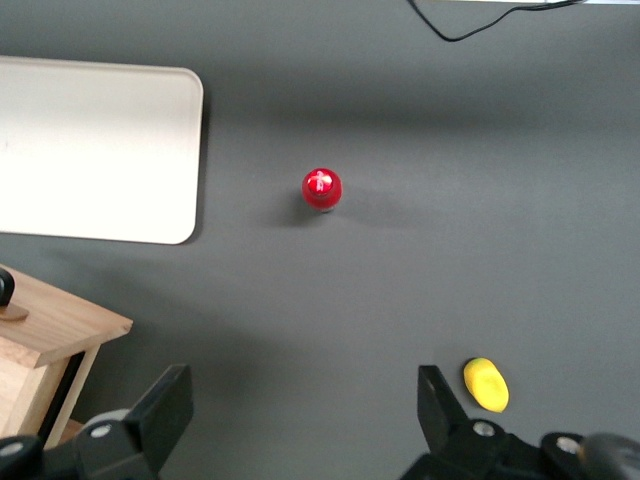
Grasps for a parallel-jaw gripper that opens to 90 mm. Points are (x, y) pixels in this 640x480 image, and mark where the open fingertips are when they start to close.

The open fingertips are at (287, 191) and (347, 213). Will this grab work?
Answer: No

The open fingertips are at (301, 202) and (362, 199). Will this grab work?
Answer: No

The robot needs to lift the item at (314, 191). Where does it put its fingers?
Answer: [[320, 207], [324, 163]]

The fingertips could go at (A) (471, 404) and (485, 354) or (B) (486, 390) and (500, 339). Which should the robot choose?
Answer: A

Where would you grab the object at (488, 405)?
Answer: [[462, 392], [503, 374]]

